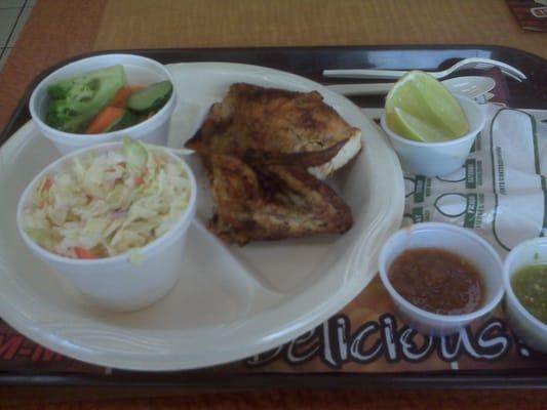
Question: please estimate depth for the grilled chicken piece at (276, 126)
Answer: Somewhere near 0.488 m.

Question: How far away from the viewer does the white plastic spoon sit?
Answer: Somewhere near 0.576 m.

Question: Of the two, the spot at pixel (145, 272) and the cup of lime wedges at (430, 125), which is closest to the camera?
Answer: The spot at pixel (145, 272), I think.

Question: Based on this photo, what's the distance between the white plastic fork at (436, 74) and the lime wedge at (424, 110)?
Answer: Looks like 0.090 m.

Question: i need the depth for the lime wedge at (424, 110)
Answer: Its depth is about 0.510 m.

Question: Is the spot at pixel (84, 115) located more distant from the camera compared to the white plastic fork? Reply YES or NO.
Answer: NO

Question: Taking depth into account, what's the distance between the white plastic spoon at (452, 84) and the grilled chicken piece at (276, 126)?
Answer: I'd say 0.165 m.

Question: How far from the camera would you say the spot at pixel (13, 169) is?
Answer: 0.507 m from the camera.

